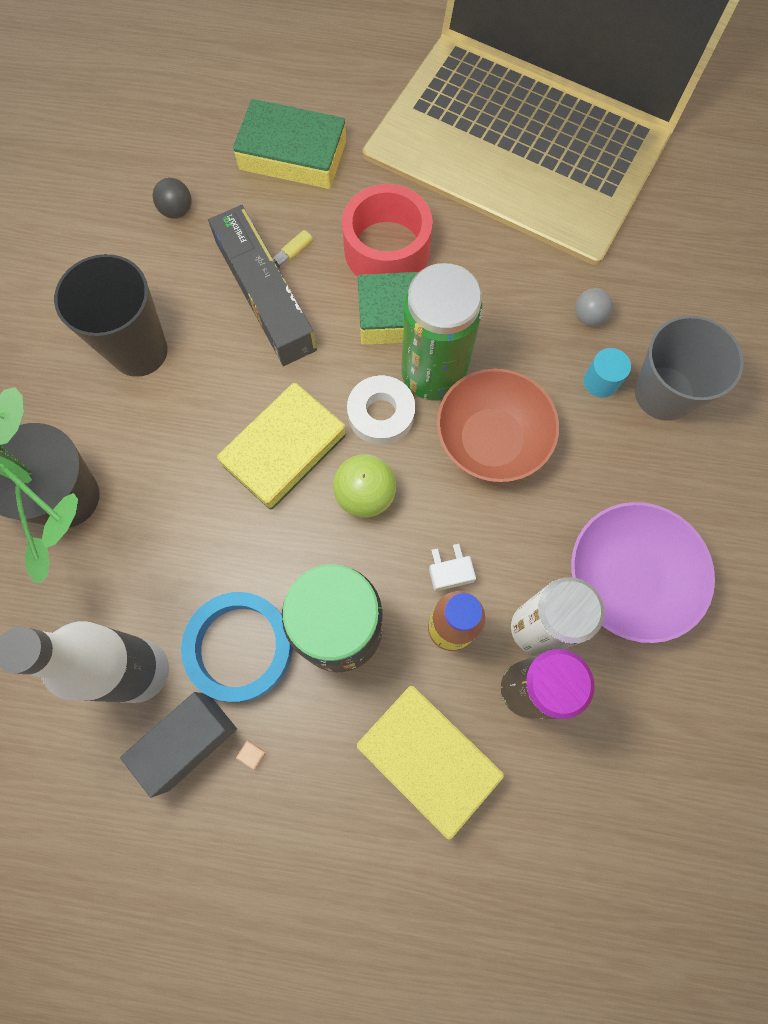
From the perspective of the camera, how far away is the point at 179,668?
2.220ft

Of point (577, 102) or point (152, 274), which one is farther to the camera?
point (577, 102)

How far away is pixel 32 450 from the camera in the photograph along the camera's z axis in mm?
648

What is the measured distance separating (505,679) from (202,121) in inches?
29.39

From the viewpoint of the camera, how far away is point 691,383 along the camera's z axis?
2.474 feet

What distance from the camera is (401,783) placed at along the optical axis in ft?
2.033

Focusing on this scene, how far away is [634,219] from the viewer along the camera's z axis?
819mm

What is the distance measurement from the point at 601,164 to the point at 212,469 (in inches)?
22.69

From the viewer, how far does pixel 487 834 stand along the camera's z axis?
63.6 centimetres

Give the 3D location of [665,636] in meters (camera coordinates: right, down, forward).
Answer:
(0.262, 0.116, 0.653)

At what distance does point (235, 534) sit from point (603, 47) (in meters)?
0.695

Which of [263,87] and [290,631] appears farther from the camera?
[263,87]

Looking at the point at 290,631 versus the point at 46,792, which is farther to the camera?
the point at 46,792

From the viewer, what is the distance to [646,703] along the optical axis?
2.191 feet

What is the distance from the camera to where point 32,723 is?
0.662 m

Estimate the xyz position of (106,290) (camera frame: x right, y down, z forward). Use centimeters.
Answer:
(-28.4, -22.7, 71.7)

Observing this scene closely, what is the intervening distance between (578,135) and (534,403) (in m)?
0.362
